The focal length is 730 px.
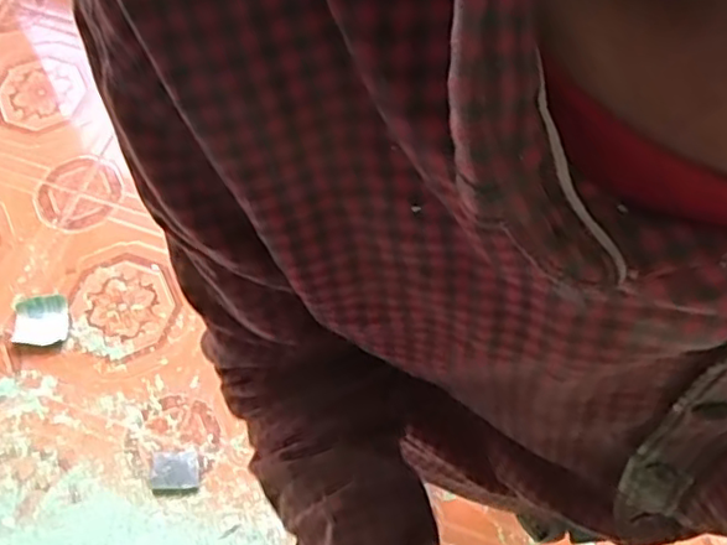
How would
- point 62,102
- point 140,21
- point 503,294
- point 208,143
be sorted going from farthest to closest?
point 62,102 → point 503,294 → point 208,143 → point 140,21

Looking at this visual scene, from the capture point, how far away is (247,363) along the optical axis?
34.4 centimetres

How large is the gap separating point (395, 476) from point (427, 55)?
234mm

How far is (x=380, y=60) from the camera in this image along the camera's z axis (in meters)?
0.158

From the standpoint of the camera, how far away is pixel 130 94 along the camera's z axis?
202mm

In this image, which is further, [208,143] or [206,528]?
[206,528]

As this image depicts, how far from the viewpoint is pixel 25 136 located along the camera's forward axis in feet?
5.262

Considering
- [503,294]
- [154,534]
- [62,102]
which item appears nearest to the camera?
[503,294]

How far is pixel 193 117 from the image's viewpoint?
0.615ft

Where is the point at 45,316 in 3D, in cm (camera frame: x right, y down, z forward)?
(-60.4, 8.3, 137.3)

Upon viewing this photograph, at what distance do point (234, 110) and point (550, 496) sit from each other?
320 millimetres

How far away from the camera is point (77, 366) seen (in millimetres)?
1366

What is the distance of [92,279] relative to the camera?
1.448m

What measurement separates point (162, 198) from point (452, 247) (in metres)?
0.090

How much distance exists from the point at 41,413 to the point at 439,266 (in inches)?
51.08

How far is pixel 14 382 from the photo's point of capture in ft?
4.438

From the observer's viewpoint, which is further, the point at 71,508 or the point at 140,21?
the point at 71,508

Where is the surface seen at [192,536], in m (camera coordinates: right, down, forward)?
(-0.291, 0.449, 1.239)

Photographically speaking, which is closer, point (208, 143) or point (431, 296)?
point (208, 143)

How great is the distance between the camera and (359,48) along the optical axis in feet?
0.518

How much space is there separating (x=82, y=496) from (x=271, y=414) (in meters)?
1.075

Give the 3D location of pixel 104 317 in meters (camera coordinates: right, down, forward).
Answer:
(-0.501, 0.087, 1.404)

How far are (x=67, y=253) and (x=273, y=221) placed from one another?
1.385 metres
